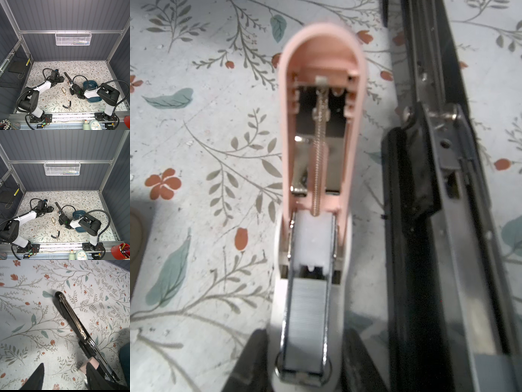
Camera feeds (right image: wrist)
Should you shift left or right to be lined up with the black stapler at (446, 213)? Hmm, right.
